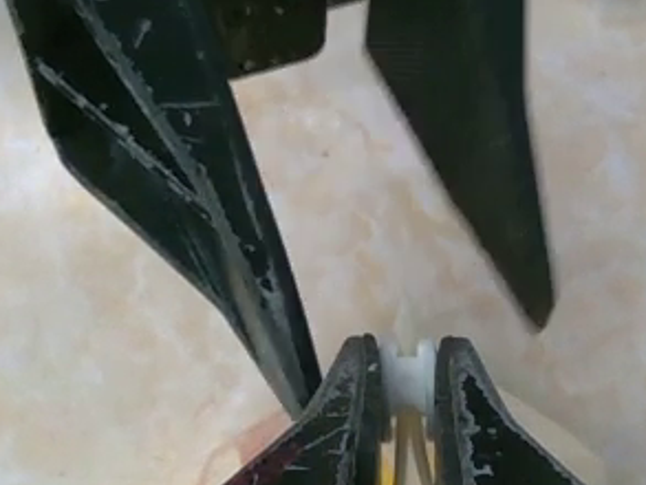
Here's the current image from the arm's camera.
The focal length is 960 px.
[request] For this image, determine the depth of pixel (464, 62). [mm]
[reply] Approx. 159 millimeters.
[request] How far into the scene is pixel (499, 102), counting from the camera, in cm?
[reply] Approx. 15.8 centimeters.
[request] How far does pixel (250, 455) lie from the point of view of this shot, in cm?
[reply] Approx. 37.6 centimeters.
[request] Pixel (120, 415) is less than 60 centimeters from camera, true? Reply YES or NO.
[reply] YES.
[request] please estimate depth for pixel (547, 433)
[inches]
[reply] Approx. 14.2 inches.
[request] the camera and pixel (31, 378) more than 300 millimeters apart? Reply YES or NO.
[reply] YES.
